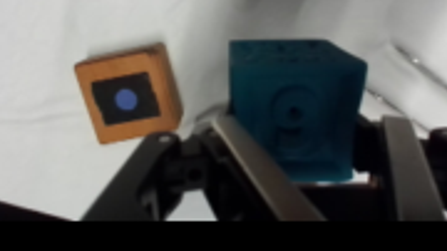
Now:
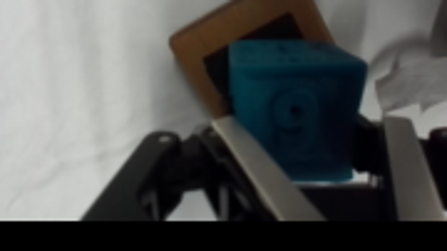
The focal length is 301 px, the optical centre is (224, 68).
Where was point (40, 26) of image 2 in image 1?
[0, 27]
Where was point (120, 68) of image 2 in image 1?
[45, 69]
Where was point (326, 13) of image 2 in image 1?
[183, 75]
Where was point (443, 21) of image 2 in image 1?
hidden
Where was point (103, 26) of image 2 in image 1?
[41, 39]
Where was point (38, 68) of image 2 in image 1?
out of view
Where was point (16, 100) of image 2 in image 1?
out of view
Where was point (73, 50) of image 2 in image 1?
[17, 49]
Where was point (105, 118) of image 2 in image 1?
[26, 97]
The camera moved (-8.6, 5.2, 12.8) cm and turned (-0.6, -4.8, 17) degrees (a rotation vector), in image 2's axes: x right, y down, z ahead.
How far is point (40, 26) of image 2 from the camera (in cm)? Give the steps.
Match in image 1: (0, 27)
Lens distortion: small
With the camera's turn undone = (0, 27) rotated by (0.6, 4.8, -17) degrees = (34, 86)
Parallax in y = 86 − 26 = 60 px
Pixels from centre = 86 − 68 = 18 px
Depth = (focal length × move down − pixels from centre × move ahead) / parallax = (301 × 5.2 − 18 × 12.8) / 60 = (1565.2 − 230.4) / 60 = 1334.8 / 60 = 22.2 cm
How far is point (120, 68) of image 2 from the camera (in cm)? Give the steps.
Match in image 1: (45, 69)
Lens distortion: small
With the camera's turn undone = (45, 69) rotated by (0.6, 4.8, -17) degrees = (85, 112)
Parallax in y = 112 − 68 = 44 px
Pixels from centre = 112 − 68 = 44 px
Depth = (focal length × move down − pixels from centre × move ahead) / parallax = (301 × 5.2 − 44 × 12.8) / 44 = (1565.2 − 563.2) / 44 = 1002 / 44 = 22.8 cm
